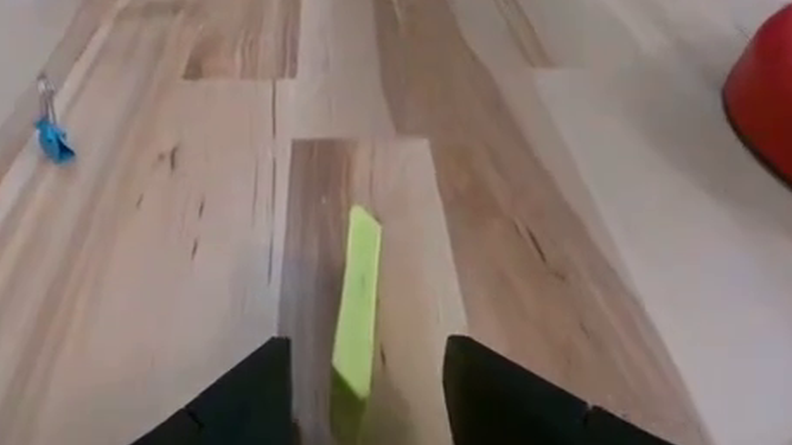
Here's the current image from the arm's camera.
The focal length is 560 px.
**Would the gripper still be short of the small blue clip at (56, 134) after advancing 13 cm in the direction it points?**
No

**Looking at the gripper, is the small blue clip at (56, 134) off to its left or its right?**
Left

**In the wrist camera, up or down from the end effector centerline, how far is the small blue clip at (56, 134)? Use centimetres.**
Up: 3.3 cm

